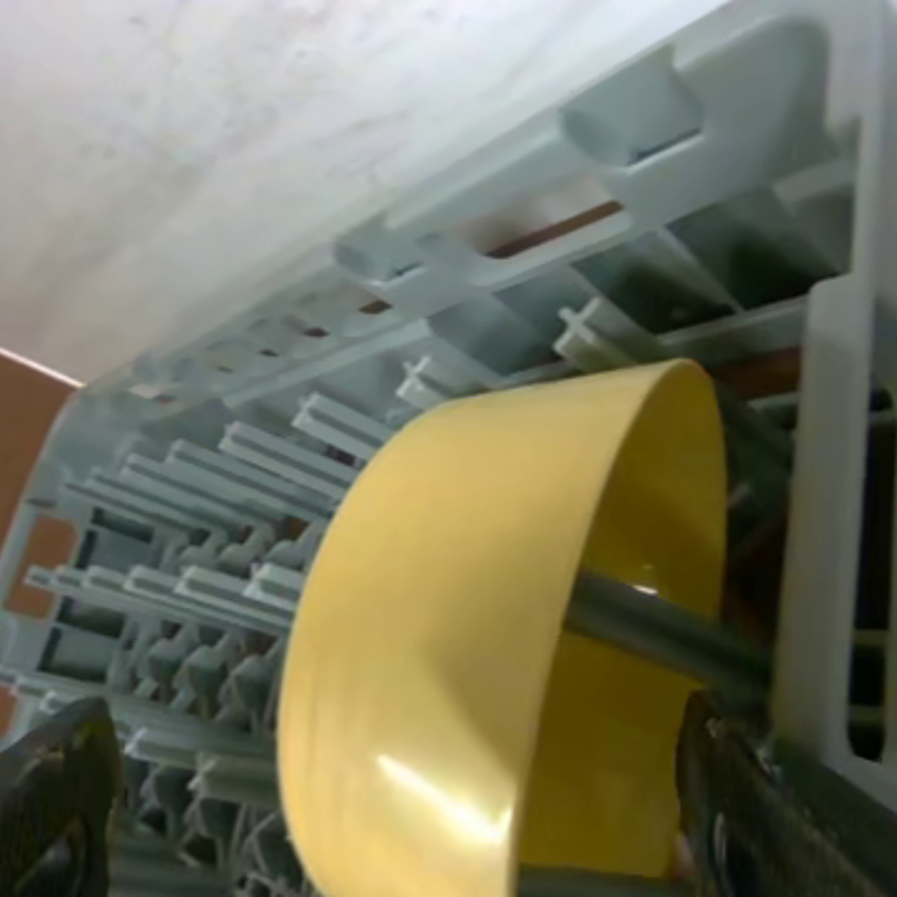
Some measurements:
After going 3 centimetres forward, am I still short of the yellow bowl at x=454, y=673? No
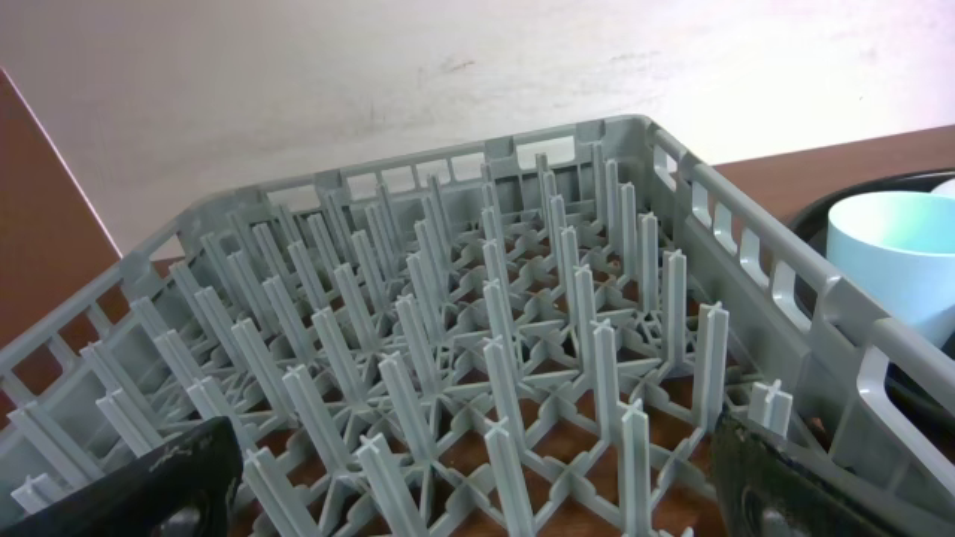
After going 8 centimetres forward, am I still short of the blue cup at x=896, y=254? Yes
